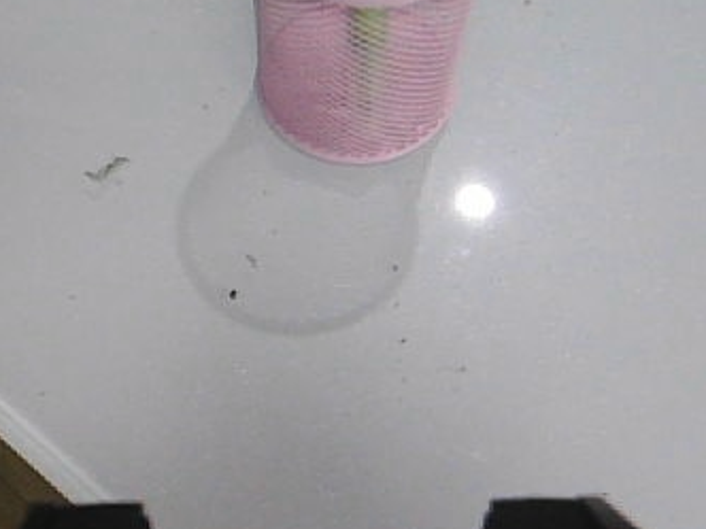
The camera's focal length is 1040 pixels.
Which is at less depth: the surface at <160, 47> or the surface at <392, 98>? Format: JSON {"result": "surface at <392, 98>"}
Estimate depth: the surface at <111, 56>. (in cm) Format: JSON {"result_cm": 43.5}
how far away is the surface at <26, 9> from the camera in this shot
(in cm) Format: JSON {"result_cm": 44.4}
